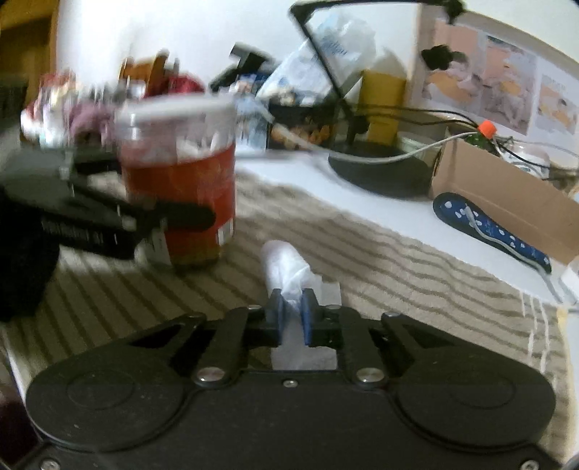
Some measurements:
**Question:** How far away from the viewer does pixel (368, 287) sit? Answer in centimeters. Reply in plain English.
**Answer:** The distance between the lens and pixel (368, 287) is 19.7 centimeters.

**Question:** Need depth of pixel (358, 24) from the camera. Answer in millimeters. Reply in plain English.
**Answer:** The distance from the camera to pixel (358, 24) is 298 millimeters.

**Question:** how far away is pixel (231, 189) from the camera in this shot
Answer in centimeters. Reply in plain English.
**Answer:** The distance between the lens and pixel (231, 189) is 17.7 centimeters.

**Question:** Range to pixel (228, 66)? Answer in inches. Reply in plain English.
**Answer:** Looking through the camera, pixel (228, 66) is about 25.6 inches away.

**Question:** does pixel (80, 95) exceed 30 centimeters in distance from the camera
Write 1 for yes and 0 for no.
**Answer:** 1

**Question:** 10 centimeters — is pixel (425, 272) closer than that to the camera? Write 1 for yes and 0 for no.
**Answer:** 0

